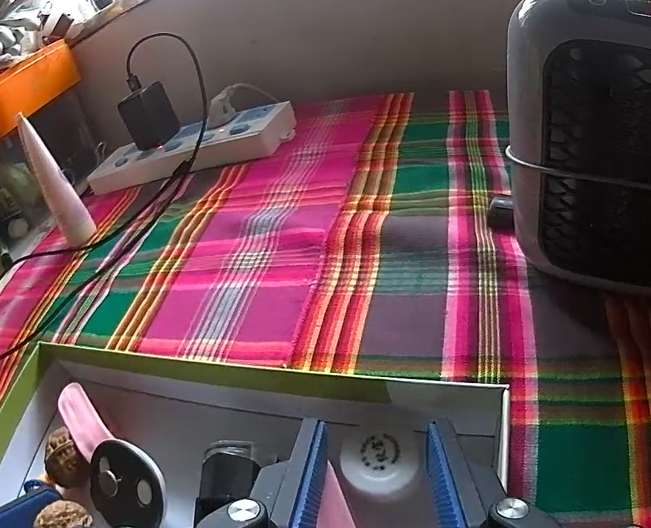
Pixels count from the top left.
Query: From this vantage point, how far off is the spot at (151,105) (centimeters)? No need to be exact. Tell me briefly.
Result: The spot at (151,105) is at a depth of 39 centimetres.
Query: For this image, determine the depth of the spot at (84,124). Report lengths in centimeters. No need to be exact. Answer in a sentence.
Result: The spot at (84,124) lies at roughly 54 centimetres from the camera.
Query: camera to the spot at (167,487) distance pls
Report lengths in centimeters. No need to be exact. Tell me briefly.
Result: The scene depth at the spot at (167,487) is 15 centimetres.
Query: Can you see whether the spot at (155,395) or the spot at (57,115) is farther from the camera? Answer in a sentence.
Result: In terms of distance to the camera, between the spot at (155,395) and the spot at (57,115) the larger belongs to the spot at (57,115).
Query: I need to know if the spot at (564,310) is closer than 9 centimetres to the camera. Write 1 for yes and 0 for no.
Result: 0
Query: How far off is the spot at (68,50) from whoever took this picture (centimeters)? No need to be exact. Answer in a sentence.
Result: The z-distance from the camera to the spot at (68,50) is 46 centimetres.
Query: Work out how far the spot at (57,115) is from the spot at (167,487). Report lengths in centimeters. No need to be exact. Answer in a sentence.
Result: The segment joining the spot at (57,115) and the spot at (167,487) has a length of 56 centimetres.
